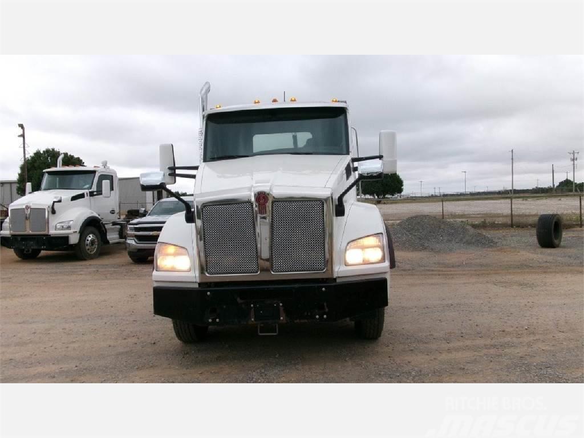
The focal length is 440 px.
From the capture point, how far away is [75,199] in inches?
528

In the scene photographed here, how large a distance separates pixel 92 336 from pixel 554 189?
294 ft

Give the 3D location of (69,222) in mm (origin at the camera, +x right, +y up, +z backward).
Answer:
(-6552, -93, -12930)

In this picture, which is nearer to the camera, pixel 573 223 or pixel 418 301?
pixel 418 301

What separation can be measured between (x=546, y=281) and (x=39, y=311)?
9.22m

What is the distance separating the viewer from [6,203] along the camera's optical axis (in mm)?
37000

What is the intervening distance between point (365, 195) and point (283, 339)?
559 cm

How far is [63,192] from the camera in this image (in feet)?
44.3

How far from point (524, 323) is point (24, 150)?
4321cm

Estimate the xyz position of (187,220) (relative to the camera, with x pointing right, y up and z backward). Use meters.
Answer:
(-1.09, -0.02, -4.55)

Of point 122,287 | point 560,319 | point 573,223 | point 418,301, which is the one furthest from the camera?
point 573,223

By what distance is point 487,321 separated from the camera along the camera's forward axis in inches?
233

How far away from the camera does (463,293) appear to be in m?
7.73

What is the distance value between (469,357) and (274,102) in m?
3.82

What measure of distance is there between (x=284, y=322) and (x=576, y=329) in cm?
388

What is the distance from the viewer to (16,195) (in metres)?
38.4

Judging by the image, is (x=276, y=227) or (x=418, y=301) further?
(x=418, y=301)

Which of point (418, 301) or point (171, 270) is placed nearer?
point (171, 270)

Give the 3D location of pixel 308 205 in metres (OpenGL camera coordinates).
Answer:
(0.15, 0.13, -4.15)

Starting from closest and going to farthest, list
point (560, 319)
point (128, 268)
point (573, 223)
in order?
point (560, 319) < point (128, 268) < point (573, 223)

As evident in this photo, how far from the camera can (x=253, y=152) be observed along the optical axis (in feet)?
18.4

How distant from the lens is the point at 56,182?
13844mm

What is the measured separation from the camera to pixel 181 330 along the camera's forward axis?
5.02 m
